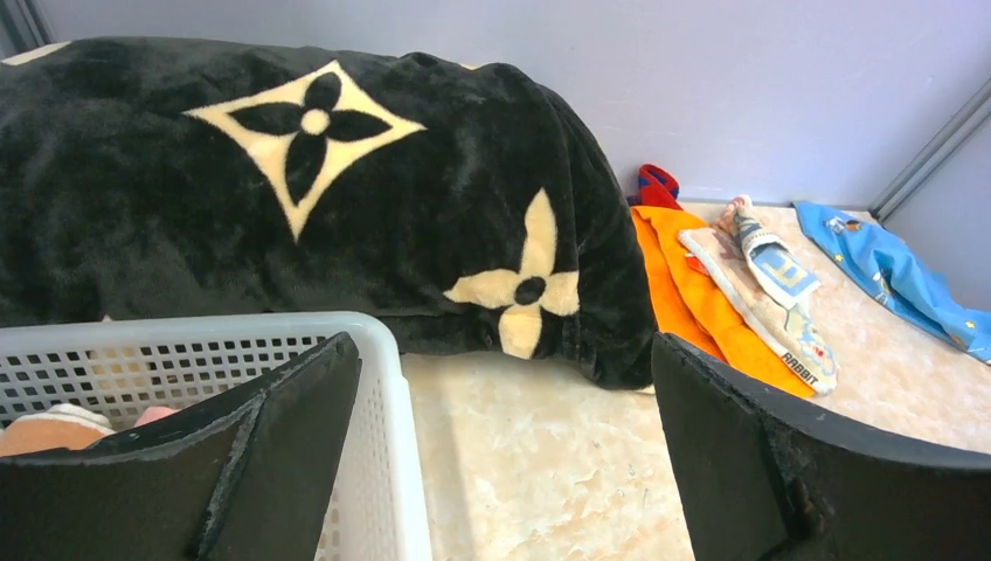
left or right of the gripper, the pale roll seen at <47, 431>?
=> left
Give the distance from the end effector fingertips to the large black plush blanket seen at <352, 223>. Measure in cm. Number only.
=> 24.2
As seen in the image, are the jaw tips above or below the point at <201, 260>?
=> below
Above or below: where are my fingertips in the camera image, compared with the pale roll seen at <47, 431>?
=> above
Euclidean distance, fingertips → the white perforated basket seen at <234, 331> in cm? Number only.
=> 27.0
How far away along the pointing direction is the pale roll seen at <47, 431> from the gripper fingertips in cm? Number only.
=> 4.9
